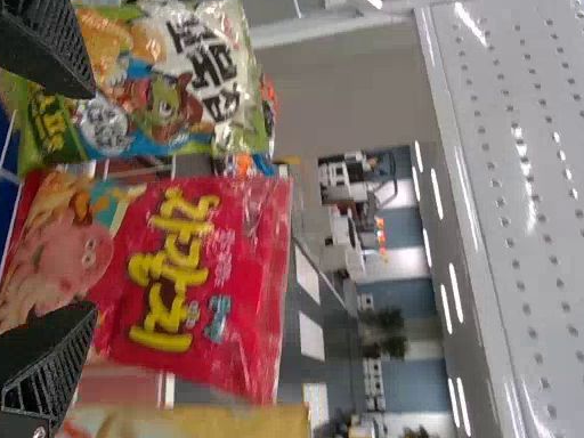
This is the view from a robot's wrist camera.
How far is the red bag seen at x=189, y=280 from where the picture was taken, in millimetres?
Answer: It's about 305 mm away.
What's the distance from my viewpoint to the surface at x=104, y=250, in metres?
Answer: It's about 0.307 m away.
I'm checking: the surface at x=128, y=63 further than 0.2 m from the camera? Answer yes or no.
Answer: yes
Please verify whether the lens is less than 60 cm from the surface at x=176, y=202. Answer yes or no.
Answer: yes
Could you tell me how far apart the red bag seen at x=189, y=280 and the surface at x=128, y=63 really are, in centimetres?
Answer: It comes to 19.1 cm.
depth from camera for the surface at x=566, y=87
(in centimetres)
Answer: I'd say 35.6 cm.
